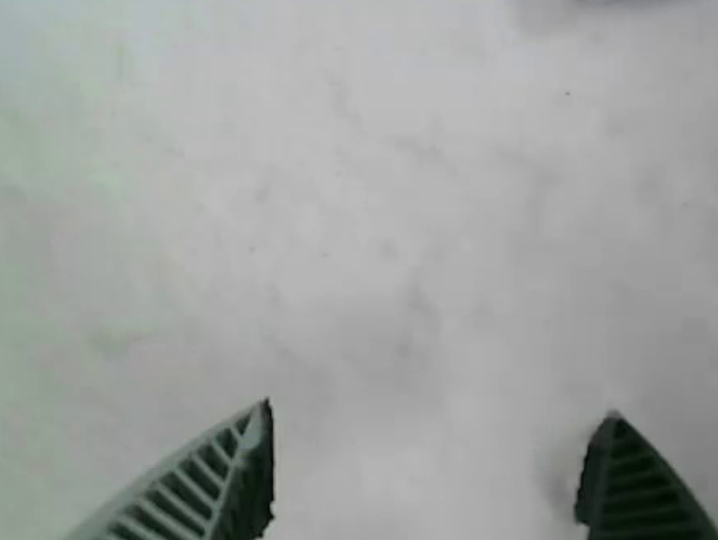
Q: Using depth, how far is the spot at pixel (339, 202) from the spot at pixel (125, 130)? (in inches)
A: 2.4 inches.
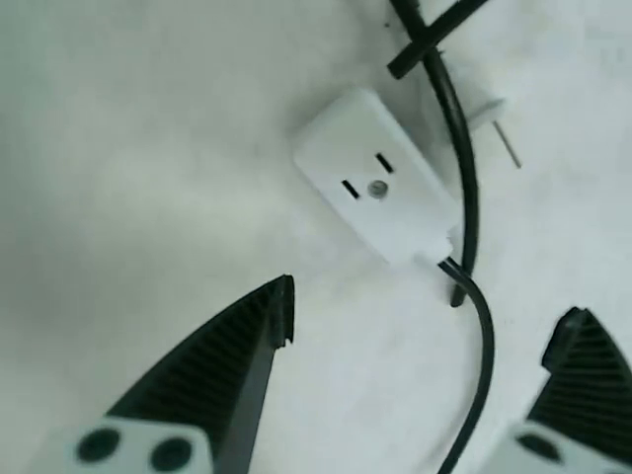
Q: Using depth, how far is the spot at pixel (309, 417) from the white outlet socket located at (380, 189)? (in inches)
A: 4.4 inches.
